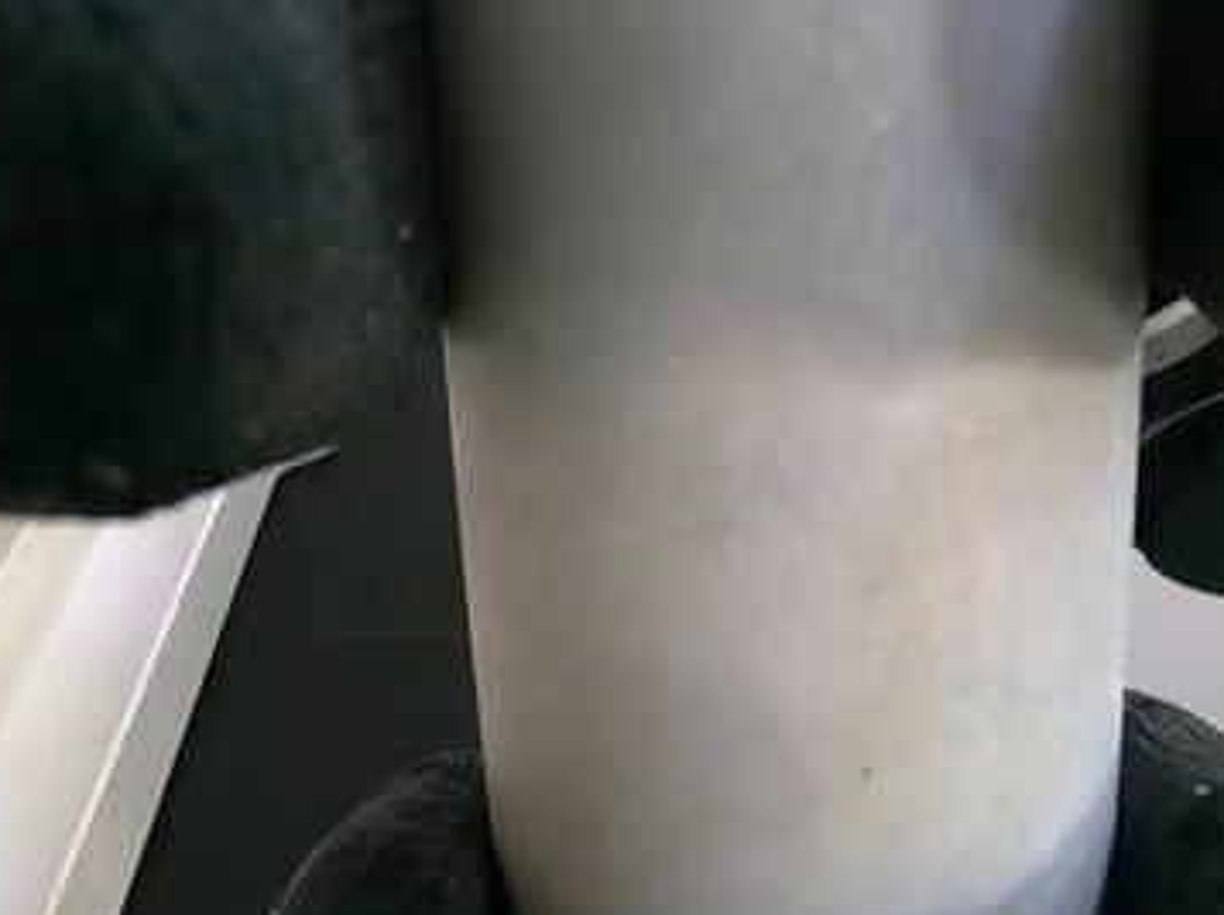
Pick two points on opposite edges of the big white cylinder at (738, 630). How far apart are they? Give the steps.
Actual span ≈ 3.3 cm
Opposite edges: (478, 634), (1123, 625)
Apparent span = sqrt((1123 - 478)^2 + (634 - 625)^2) = 645 px
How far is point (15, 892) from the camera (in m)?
0.315
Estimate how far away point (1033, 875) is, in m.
0.072
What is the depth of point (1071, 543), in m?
0.067
